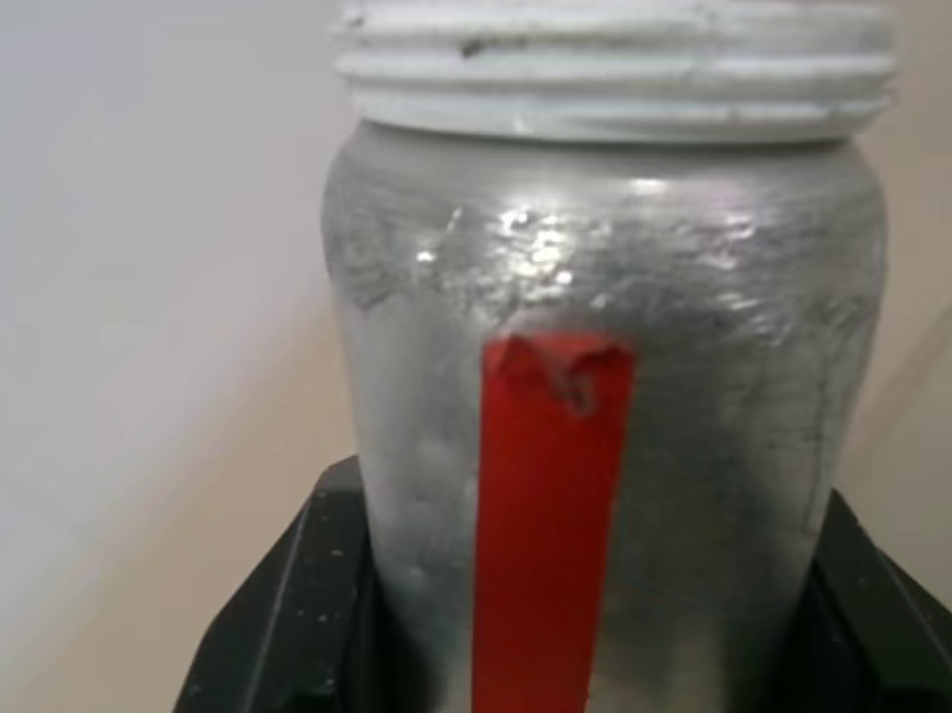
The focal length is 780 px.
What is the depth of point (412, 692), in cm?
7.0
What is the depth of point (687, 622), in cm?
6.1
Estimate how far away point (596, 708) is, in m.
0.064
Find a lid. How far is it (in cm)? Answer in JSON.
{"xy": [533, 92], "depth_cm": 5.4}
